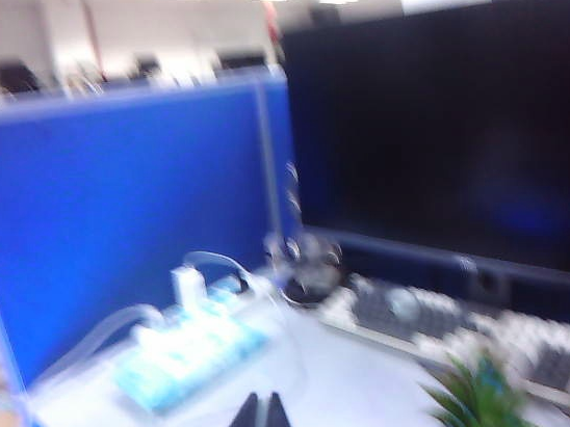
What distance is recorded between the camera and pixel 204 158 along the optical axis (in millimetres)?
970

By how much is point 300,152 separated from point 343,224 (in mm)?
143

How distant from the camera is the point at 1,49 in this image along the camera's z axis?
591.3 centimetres

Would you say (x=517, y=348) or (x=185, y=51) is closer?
(x=517, y=348)

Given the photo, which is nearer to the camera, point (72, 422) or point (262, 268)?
point (72, 422)

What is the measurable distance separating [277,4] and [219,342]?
6.013m

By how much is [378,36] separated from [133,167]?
1.571 ft

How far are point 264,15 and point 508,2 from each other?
238.89 inches

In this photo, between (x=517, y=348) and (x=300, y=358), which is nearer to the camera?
(x=517, y=348)

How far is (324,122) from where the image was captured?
2.433 ft

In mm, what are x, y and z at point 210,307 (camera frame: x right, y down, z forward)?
(-143, 181, 920)

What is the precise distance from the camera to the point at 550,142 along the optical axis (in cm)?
54.3

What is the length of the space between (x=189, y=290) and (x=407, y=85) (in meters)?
0.542

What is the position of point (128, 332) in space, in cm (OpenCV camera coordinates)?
(-28.9, 22.2, 89.3)

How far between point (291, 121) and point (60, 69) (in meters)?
6.365

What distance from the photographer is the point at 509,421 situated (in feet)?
1.146

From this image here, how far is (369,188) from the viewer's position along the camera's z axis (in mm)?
729

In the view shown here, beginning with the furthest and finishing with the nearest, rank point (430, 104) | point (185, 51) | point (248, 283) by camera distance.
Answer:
point (185, 51) > point (248, 283) > point (430, 104)

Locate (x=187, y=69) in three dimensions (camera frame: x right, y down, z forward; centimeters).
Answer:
(-133.3, -198.8, 661.6)

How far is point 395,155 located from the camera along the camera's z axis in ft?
2.229

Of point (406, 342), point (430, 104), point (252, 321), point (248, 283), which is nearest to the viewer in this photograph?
point (430, 104)

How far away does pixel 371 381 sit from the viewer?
706 millimetres

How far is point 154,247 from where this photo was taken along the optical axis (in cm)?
91.2
